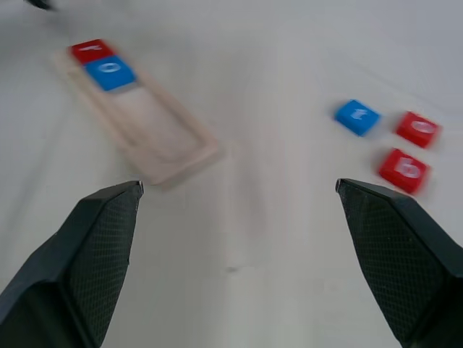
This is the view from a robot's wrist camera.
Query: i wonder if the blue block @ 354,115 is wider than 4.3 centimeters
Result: Nope.
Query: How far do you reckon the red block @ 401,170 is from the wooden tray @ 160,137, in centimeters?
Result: 20.0 centimeters.
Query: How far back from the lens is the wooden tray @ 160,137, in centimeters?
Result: 23.5 centimeters.
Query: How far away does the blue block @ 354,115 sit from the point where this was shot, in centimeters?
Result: 26.6 centimeters.
